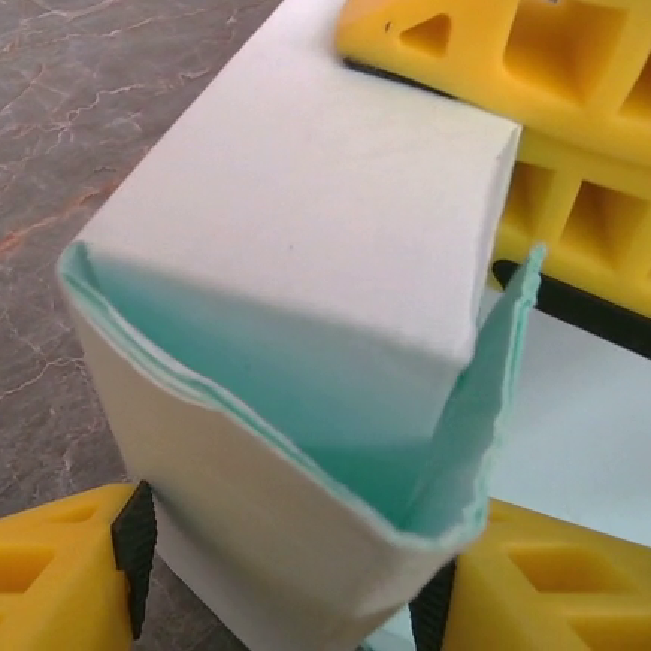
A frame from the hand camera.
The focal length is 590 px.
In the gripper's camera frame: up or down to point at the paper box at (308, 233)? Up.
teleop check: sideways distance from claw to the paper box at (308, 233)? 0.3 centimetres right.
